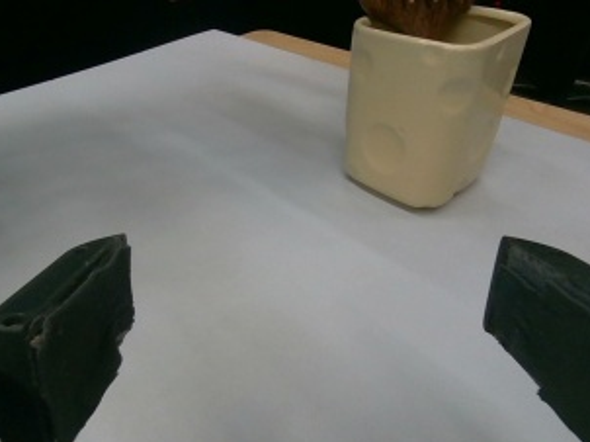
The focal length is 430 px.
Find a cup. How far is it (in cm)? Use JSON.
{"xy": [426, 100], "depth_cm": 23.2}
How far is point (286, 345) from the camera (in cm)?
21.4
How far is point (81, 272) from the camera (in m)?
0.074
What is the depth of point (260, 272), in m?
0.253
